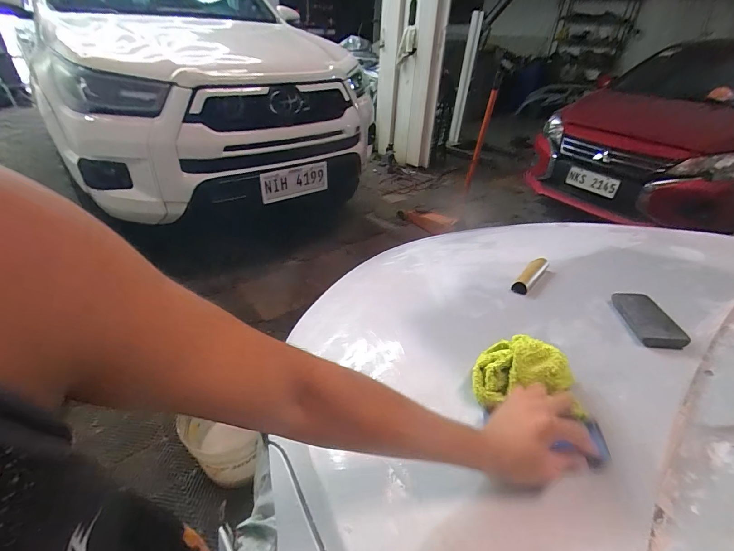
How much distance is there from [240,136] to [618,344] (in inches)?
57.22

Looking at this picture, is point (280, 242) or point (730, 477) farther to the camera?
point (280, 242)

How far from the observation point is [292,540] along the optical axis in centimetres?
46.8

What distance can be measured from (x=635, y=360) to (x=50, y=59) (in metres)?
1.999

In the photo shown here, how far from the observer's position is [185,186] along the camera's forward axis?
5.098ft

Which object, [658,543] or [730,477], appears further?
[730,477]

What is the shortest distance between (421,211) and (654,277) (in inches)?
78.76

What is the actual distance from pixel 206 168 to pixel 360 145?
86.8 cm

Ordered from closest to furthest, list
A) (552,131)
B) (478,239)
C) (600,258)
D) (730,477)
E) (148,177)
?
(730,477) < (600,258) < (478,239) < (148,177) < (552,131)

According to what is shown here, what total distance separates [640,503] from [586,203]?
91.10 inches

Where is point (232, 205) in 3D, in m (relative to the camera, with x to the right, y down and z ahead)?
(-0.647, -0.338, 1.690)

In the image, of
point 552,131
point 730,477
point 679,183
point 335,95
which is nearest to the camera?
point 730,477

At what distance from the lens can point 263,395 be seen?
29.4 centimetres

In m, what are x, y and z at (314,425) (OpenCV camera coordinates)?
(-0.048, 0.137, 0.321)

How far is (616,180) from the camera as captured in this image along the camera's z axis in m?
2.047

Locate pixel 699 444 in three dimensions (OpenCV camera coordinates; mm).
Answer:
(431, 218, 456)

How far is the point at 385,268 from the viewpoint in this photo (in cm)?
102.0

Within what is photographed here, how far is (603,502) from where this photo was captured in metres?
0.393

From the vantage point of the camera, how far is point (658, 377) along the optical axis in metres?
0.529

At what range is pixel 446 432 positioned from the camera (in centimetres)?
37.0

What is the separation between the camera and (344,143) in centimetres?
188.7

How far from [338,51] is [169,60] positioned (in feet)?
2.768
